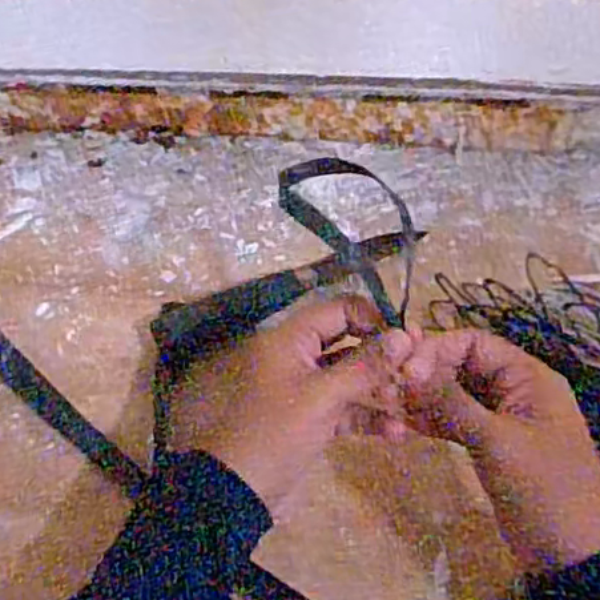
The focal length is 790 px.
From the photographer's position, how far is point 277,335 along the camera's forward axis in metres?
0.491

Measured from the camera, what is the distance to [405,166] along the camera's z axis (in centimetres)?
59.9

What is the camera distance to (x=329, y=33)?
625 mm

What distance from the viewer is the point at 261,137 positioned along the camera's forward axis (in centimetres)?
59.9

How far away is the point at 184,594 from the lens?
1.295ft

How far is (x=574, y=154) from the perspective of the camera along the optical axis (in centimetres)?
60.9

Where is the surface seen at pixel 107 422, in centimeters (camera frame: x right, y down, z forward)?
(-11.6, 7.2, 45.9)

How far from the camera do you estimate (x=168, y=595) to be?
1.285 feet

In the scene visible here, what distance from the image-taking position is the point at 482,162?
604 mm

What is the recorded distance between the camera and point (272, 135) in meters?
0.596

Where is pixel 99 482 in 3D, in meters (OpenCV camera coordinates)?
(-0.114, 0.101, 0.436)

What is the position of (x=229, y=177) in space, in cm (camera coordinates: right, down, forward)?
(-5.5, -9.2, 58.1)
